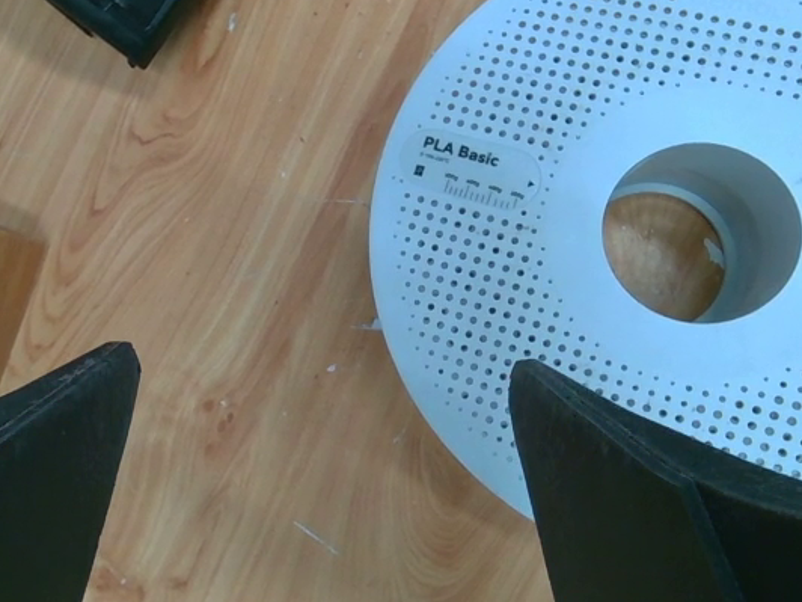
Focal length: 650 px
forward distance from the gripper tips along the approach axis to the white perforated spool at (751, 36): 10.4 cm
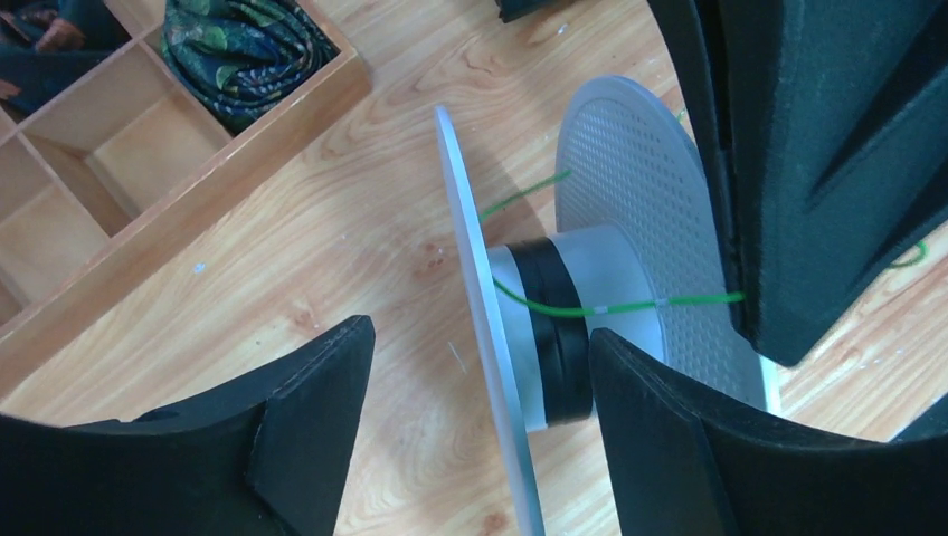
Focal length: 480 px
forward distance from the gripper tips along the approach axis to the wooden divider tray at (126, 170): 16.5 cm
